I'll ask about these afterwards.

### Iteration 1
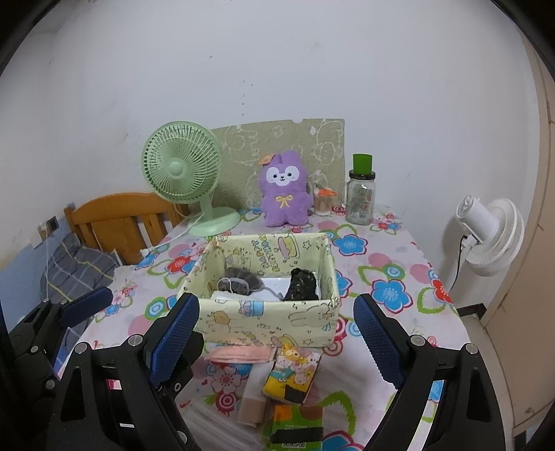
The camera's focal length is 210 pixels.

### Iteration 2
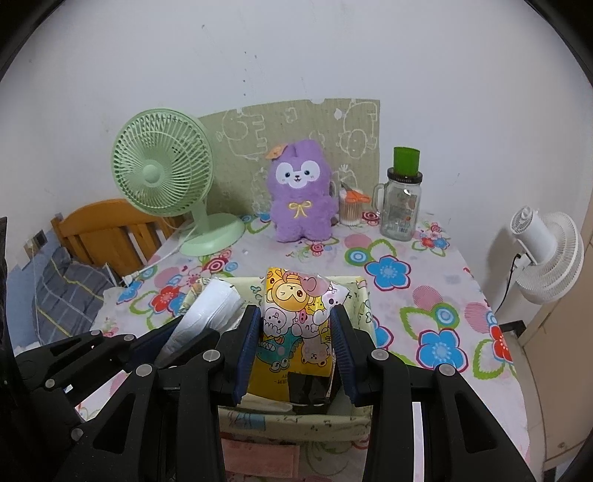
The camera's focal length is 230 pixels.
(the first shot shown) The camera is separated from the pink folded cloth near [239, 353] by 9.5 inches.
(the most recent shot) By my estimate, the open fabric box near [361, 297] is 8.4 inches from the camera.

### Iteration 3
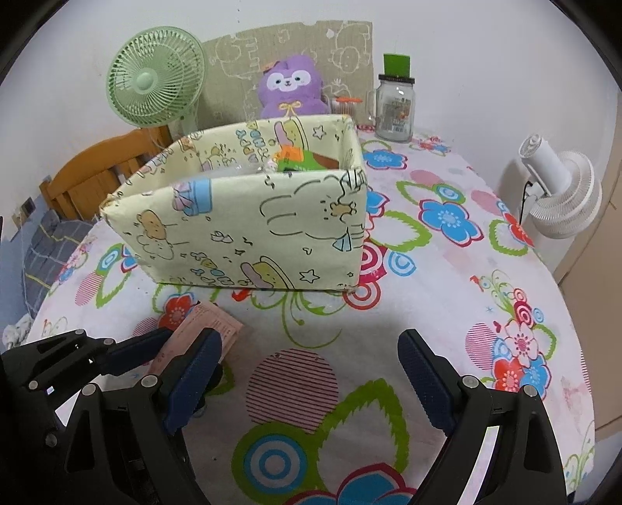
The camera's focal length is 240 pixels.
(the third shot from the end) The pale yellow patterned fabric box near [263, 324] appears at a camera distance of 9.2 inches.
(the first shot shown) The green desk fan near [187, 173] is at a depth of 17.7 inches.
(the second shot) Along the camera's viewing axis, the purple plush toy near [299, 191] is 17.0 inches out.
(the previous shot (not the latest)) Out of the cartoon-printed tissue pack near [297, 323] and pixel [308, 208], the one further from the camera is pixel [308, 208].
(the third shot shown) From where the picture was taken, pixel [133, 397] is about 2.2 inches away.
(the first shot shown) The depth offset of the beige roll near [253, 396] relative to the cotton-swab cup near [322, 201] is -15.6 inches.
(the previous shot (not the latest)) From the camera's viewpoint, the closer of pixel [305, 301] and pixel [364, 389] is pixel [364, 389].
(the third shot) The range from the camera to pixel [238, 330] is 5.5 inches.
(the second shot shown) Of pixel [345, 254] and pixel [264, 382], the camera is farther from pixel [345, 254].
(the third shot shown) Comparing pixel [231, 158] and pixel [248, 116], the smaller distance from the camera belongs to pixel [231, 158].
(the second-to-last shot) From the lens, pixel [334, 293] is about 4.9 inches away.
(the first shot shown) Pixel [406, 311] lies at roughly 11.3 inches from the camera.
